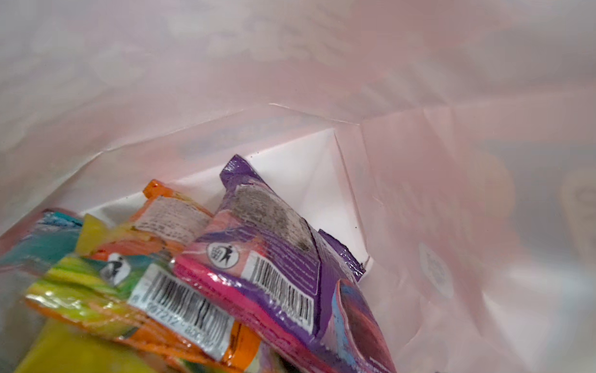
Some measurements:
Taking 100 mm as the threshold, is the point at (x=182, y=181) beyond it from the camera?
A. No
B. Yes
B

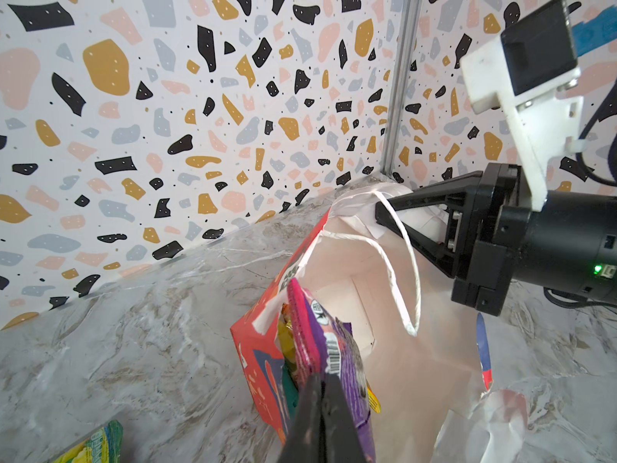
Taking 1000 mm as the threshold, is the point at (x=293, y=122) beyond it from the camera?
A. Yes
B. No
B

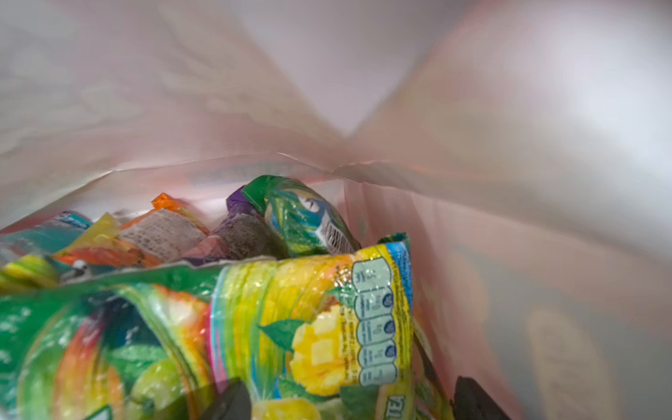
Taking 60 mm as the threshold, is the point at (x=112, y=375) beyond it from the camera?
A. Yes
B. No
A

